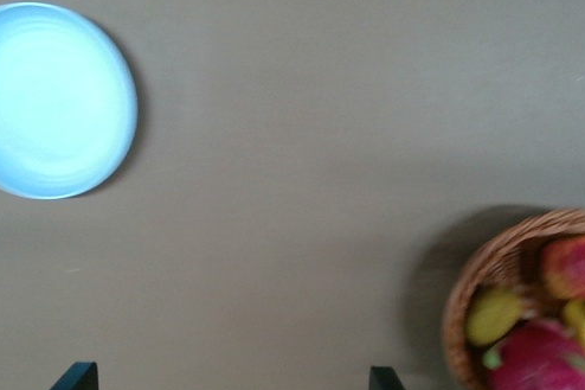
> How far back from the lens is the plate at (39, 103)? Tell me briefly.
Maybe 488 millimetres.
> Not the length, the width: how wide is the green fruit at (494, 313)? Answer in a sentence.
I'd say 48 millimetres.
> I need the length of the green fruit at (494, 313). Tell me briefly.
Somewhere around 68 millimetres.
